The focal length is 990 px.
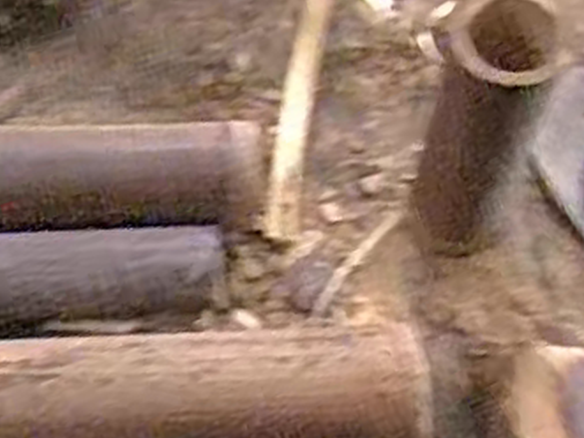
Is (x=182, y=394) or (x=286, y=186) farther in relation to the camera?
(x=286, y=186)

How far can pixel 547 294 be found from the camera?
2.356ft

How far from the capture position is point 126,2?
0.790 metres

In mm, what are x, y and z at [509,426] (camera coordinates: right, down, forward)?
(137, 131, 635)

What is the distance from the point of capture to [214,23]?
0.797 m

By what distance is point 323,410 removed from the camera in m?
0.623

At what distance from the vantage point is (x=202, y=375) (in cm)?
61.1

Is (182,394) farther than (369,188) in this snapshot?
No

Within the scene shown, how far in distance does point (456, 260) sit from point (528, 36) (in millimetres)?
183

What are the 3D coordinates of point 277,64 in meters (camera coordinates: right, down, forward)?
(-0.011, -0.122, 0.787)

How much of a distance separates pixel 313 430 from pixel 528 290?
19.8cm

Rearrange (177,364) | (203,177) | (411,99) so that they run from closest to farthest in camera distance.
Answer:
(177,364) < (203,177) < (411,99)

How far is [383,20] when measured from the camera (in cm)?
80.2

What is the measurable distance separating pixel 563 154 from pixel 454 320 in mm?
147

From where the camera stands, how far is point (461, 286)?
2.319 ft

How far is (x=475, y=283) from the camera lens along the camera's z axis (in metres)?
0.708

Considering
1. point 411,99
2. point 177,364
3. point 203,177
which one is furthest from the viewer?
point 411,99

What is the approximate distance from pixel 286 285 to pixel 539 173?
201 mm

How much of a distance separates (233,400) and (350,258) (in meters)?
0.152

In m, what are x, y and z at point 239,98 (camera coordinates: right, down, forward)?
(-0.042, -0.096, 0.790)

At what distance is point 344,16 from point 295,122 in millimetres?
108

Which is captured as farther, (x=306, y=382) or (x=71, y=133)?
(x=71, y=133)

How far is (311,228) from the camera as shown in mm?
737
